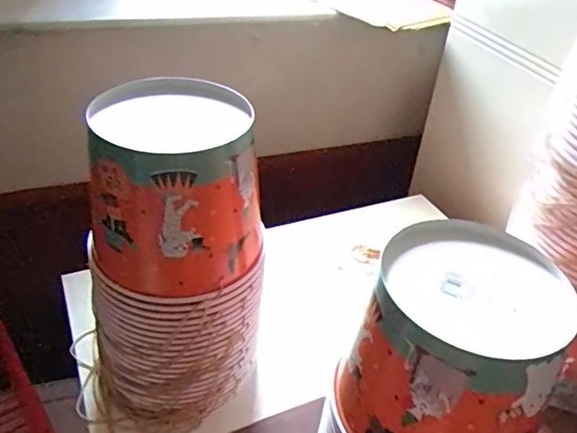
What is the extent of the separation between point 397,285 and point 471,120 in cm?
77.3

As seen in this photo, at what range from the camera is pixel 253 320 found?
530mm

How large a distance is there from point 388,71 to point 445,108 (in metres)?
0.130

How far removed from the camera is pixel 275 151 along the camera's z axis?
3.556 feet

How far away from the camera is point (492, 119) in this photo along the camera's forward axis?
1.029m

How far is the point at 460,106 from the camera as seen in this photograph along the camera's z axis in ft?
3.331

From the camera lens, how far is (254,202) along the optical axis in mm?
455

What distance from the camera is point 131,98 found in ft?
1.523

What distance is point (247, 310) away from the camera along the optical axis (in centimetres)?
50.4

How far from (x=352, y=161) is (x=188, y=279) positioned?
0.697m

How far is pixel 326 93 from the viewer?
3.312 ft

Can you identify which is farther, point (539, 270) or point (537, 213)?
point (537, 213)

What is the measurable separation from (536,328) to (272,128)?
760 millimetres

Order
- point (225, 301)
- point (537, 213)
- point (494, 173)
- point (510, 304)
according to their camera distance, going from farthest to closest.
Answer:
point (494, 173) > point (537, 213) > point (225, 301) > point (510, 304)

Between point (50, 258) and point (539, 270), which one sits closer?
point (539, 270)

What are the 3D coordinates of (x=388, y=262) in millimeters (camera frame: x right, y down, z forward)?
(71, 33, 379)

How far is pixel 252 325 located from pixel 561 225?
311mm

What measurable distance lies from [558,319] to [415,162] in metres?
0.773

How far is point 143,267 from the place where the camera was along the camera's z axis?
0.434m

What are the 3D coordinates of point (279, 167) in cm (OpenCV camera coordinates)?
(-1.6, -9.6, 102.8)

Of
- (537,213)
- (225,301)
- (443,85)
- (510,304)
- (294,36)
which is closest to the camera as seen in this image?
(510,304)

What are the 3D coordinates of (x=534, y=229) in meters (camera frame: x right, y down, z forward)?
(0.245, 0.013, 0.526)

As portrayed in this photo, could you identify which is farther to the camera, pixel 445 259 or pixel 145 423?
pixel 145 423
